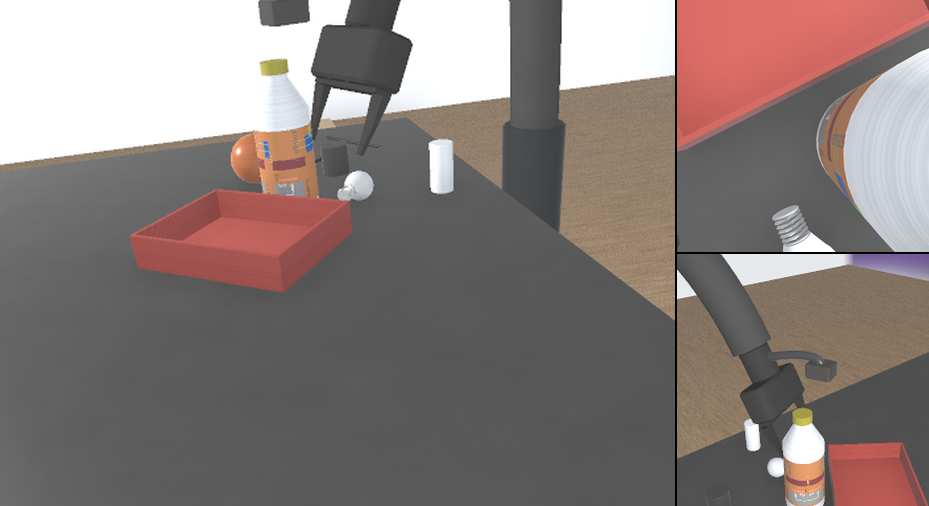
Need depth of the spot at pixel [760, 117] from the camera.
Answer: ~207mm
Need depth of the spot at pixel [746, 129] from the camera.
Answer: ~207mm
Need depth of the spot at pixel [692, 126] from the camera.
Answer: ~202mm
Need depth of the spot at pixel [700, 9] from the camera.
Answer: ~202mm
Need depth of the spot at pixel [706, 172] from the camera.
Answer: ~205mm
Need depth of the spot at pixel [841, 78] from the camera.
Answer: ~209mm
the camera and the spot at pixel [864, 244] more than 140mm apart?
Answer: yep
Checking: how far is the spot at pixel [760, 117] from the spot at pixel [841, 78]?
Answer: ~55mm
